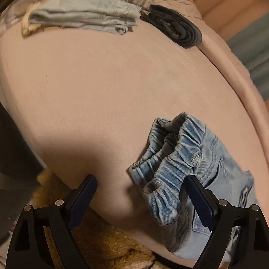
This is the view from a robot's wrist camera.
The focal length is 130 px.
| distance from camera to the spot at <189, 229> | 3 inches. |
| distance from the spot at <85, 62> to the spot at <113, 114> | 4 inches. |
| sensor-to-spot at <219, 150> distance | 5 inches. |
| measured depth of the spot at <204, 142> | 5 inches. |
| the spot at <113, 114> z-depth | 5 inches. |
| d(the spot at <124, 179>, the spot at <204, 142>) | 4 inches. |
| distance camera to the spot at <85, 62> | 6 inches. |
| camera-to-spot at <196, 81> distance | 10 inches. |
